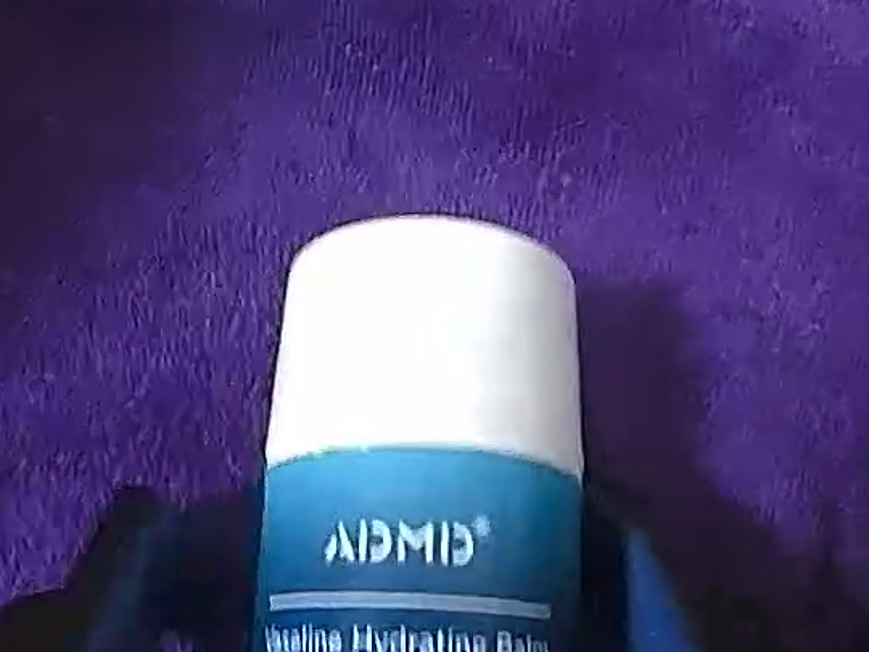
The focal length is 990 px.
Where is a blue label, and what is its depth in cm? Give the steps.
Pixel: (419, 575)
Endpoints: (255, 616), (574, 627)
Apparent size = √((574 - 255)² + (627 - 616)²) = 319 px
Real size ≈ 3.2 cm
Depth = focal length × real size / apparent size = 990 × 3.2 / 319 = 9.9 cm
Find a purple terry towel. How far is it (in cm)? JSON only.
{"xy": [8, 118], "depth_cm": 15.9}
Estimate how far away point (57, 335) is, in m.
0.14
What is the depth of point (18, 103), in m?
0.16
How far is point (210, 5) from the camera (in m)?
0.15
